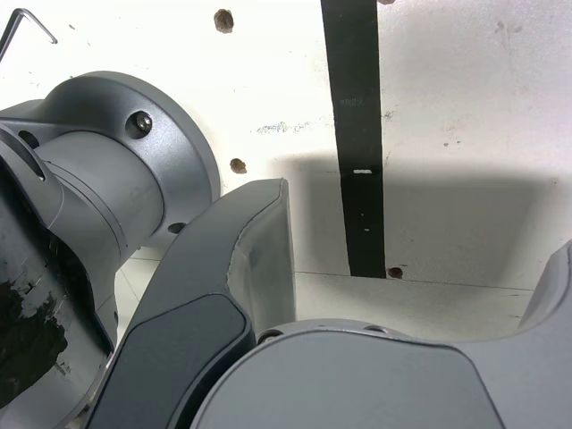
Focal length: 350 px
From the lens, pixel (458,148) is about 5.7 inches away.
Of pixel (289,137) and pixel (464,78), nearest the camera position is pixel (464,78).
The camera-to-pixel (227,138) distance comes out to 6.8 inches.
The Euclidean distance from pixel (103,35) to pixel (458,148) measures 6.5 inches.
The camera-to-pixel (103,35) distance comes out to 6.3 inches.
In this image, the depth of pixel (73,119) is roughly 6.5 inches.
